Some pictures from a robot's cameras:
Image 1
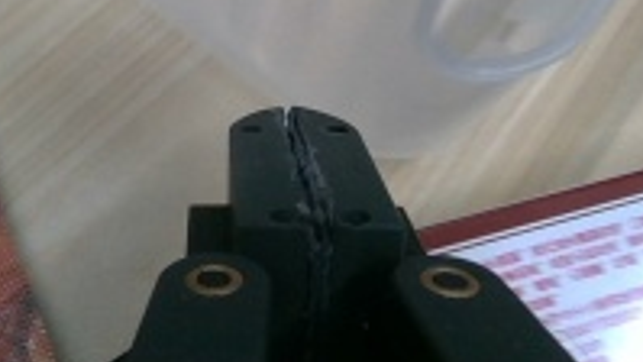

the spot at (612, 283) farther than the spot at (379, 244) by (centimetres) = 4
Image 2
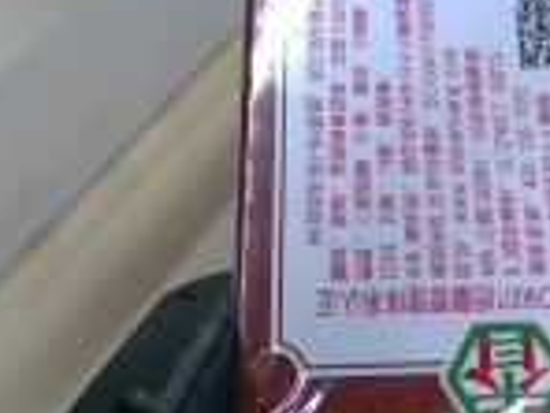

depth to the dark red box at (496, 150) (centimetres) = 9
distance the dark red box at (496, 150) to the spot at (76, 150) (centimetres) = 12
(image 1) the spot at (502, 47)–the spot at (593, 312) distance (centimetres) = 7
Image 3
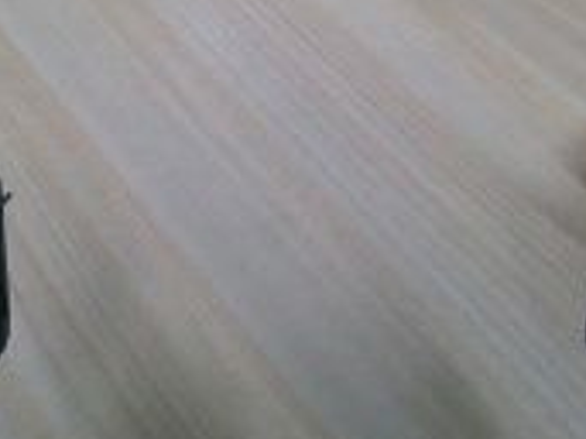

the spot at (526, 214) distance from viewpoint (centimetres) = 14
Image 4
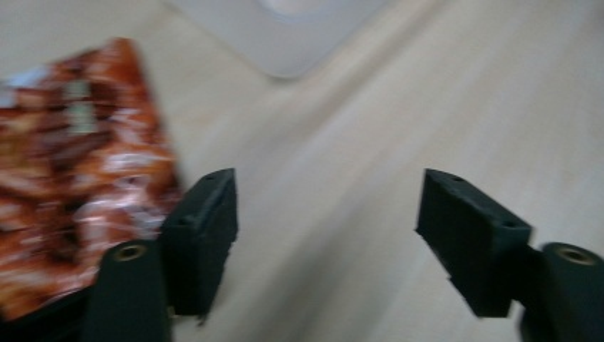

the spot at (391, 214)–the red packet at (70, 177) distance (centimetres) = 16
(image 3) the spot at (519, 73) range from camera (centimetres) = 16
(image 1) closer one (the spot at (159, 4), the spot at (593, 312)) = spot at (593, 312)
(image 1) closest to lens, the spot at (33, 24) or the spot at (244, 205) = spot at (244, 205)
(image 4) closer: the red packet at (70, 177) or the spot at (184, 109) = red packet at (70, 177)
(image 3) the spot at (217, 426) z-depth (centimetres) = 12
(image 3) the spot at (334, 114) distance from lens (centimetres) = 15
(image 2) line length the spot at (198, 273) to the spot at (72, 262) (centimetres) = 3
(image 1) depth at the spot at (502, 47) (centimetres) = 17
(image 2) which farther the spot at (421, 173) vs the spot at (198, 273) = spot at (198, 273)
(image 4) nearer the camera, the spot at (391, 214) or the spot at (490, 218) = spot at (490, 218)
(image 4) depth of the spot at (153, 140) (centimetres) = 16
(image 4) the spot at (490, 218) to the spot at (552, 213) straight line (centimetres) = 12
